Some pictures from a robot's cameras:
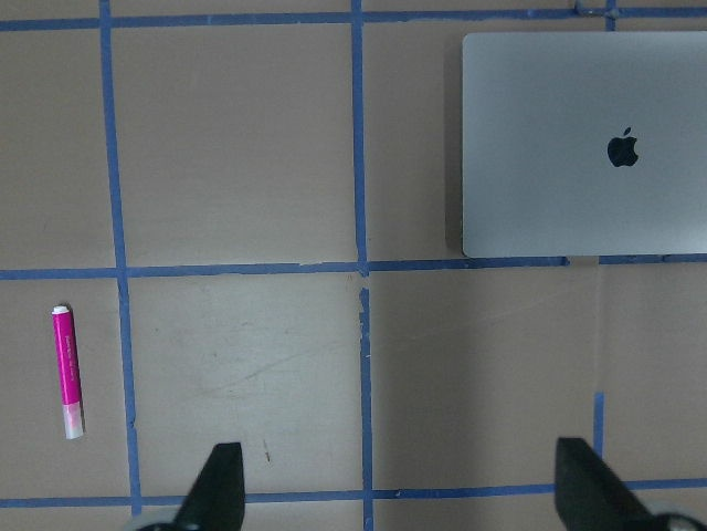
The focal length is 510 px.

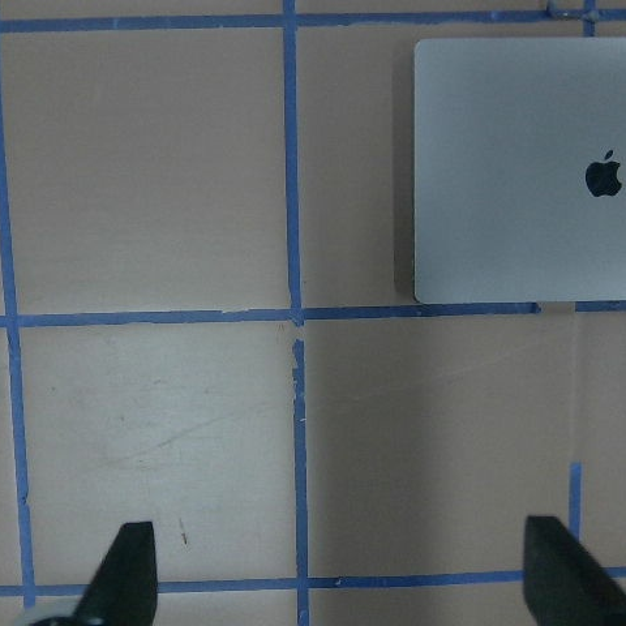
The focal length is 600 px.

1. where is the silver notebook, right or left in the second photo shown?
right
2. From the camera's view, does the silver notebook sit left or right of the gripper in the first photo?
right
